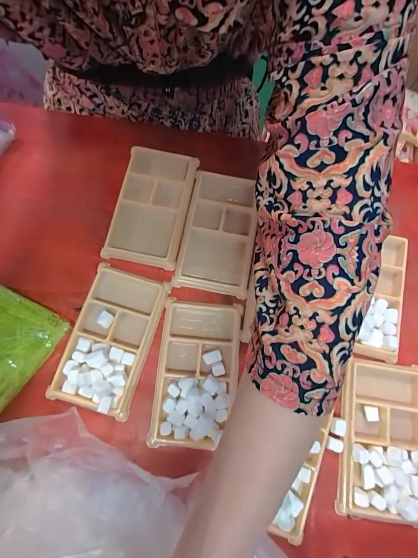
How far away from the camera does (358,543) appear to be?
257 mm

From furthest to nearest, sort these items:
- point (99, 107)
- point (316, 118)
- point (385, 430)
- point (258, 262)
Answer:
point (99, 107)
point (385, 430)
point (258, 262)
point (316, 118)

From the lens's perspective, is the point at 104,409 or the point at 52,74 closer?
the point at 104,409

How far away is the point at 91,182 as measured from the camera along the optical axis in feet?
1.067

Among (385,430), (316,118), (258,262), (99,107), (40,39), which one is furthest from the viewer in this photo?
(99,107)

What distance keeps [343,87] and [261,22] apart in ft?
0.333

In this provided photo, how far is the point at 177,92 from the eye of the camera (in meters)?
0.338

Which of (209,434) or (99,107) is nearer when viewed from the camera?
(209,434)

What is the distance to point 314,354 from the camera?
136mm

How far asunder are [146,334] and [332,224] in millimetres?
205

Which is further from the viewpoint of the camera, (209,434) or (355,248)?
(209,434)

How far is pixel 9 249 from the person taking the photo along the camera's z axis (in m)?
0.312

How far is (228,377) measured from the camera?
0.903ft

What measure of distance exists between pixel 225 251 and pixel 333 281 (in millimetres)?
180

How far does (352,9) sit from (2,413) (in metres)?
0.375

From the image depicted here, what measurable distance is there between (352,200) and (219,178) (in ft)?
0.706

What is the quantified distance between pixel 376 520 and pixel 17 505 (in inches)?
12.10

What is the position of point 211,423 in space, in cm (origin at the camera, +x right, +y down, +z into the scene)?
(0.2, 13.1, 26.1)

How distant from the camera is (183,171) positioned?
1.094ft

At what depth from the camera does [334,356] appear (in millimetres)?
136

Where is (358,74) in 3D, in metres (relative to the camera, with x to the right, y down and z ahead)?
(0.068, -0.092, 0.130)

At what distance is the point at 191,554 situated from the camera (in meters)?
0.144

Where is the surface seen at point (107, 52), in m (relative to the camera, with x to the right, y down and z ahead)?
(-0.096, -0.216, 0.275)
